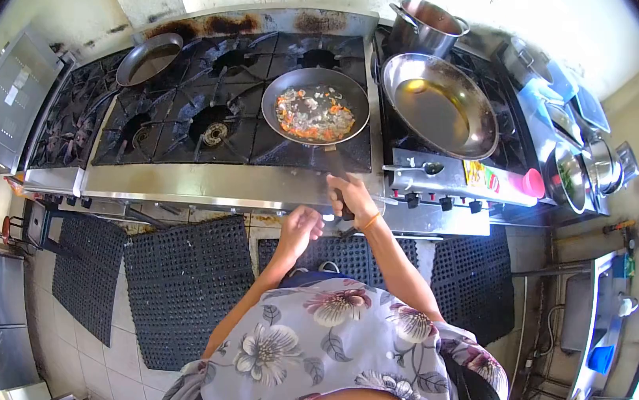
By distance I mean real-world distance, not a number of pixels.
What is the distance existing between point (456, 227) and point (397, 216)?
27.8 cm

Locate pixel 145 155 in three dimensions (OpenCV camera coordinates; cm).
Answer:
(-51.8, -13.9, 58.3)

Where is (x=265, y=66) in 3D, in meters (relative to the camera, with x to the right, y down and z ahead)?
(-0.175, -0.439, 0.699)

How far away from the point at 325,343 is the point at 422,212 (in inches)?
33.26

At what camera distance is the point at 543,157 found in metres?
0.701

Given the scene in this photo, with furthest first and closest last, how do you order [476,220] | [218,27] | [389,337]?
[476,220] > [218,27] > [389,337]

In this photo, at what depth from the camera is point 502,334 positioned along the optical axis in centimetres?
136.9

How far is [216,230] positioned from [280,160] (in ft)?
3.027

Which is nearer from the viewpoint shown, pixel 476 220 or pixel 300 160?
pixel 300 160

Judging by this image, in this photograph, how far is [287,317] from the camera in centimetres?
23.3

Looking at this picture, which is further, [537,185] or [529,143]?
[529,143]

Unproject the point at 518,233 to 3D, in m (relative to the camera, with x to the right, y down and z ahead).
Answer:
(1.539, 0.230, 1.404)

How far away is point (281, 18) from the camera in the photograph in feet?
2.262

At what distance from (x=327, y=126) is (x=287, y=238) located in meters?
0.297

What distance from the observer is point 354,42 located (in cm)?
73.0

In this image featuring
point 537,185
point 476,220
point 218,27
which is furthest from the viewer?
point 476,220

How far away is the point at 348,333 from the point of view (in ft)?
0.663

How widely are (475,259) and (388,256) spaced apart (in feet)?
4.786

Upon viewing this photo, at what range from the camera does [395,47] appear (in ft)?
2.336

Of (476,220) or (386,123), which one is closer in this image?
(386,123)

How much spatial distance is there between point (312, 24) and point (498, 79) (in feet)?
2.982

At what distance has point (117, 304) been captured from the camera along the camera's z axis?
45.24 inches

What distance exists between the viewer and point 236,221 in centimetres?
135.9
